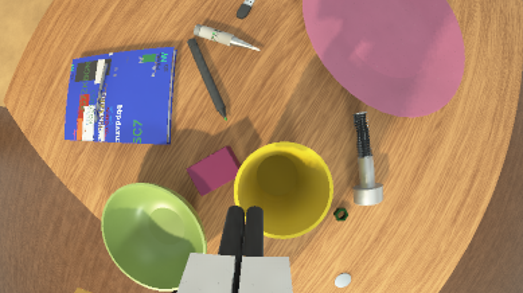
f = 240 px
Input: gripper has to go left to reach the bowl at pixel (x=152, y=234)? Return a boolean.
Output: True
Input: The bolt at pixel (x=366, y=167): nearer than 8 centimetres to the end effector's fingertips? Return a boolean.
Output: False
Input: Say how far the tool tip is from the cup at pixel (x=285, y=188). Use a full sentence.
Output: Distance from the claw tips to the cup at pixel (x=285, y=188) is estimated at 15 centimetres.
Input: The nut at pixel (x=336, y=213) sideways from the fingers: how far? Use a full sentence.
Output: Seen from the wrist camera, the nut at pixel (x=336, y=213) is offset from the fingertips by 10 centimetres right.
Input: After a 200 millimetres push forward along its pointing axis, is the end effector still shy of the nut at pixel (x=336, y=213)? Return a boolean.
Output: False
